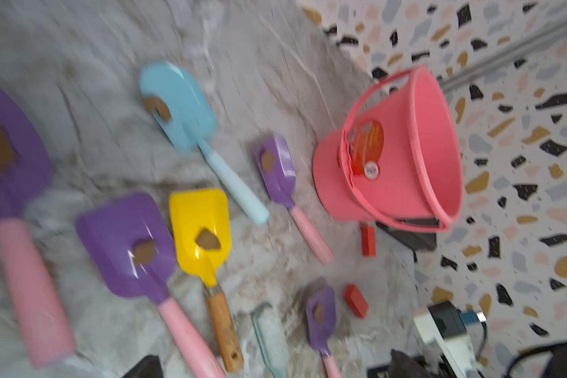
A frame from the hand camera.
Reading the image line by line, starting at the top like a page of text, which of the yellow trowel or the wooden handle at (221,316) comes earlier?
The yellow trowel
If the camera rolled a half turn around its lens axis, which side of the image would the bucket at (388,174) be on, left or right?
Left
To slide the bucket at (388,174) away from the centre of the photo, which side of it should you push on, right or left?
Left
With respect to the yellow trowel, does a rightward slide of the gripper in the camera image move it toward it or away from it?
Away from it
